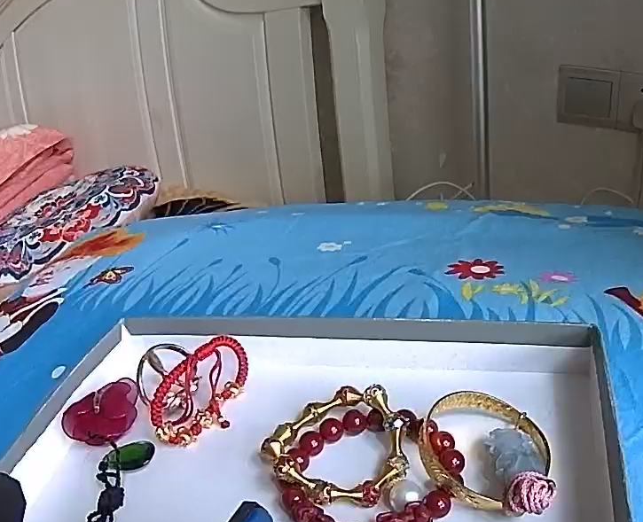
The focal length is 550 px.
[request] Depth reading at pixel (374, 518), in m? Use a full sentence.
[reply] The depth of pixel (374, 518) is 0.205 m.
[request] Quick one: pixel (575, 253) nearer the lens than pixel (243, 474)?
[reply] no
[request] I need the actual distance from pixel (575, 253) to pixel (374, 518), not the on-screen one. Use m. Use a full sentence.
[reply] distance from pixel (575, 253) to pixel (374, 518) is roughly 0.278 m
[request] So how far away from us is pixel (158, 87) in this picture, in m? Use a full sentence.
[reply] The estimated depth of pixel (158, 87) from the camera is 1.040 m.
